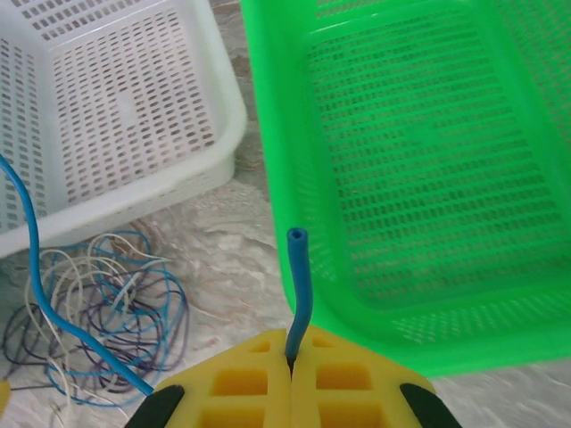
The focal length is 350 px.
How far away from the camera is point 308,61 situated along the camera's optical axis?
36.9 cm

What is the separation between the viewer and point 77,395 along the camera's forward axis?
0.30 m

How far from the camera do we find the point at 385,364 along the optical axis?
0.232 feet

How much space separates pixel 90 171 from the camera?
371 mm

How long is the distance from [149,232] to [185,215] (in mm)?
40

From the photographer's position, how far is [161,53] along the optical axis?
40.9cm

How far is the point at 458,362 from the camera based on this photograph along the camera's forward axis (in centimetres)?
17.8

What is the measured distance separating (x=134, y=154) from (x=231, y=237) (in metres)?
0.14

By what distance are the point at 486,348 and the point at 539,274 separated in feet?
0.43

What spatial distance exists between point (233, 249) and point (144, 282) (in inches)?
3.59

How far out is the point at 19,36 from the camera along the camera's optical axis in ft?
1.34

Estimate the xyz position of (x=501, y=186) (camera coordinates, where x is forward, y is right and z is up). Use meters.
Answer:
(0.292, 0.182, 0.023)

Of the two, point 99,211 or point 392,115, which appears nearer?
point 99,211

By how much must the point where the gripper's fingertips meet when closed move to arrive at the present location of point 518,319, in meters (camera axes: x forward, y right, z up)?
(0.109, 0.135, -0.026)

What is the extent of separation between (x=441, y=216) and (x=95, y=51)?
444 millimetres

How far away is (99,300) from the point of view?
330mm

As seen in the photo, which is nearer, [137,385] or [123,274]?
[137,385]

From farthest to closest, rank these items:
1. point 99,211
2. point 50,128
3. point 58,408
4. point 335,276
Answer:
1. point 50,128
2. point 58,408
3. point 335,276
4. point 99,211

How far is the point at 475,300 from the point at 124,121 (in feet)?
1.27

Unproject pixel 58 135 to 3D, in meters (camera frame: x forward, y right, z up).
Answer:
(0.395, -0.261, 0.090)

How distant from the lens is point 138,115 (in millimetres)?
385

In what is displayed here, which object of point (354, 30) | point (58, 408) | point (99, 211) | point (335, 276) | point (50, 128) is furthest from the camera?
point (50, 128)

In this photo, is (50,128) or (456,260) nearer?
(456,260)

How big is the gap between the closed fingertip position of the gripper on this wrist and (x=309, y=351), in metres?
0.02

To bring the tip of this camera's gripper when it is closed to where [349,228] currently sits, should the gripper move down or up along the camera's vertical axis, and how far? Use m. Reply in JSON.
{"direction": "up", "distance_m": 0.023}

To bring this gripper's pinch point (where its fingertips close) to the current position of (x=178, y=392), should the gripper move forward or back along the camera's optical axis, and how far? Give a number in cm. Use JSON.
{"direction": "back", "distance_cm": 3.2}

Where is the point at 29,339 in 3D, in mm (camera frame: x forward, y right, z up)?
(330, -246, -119)
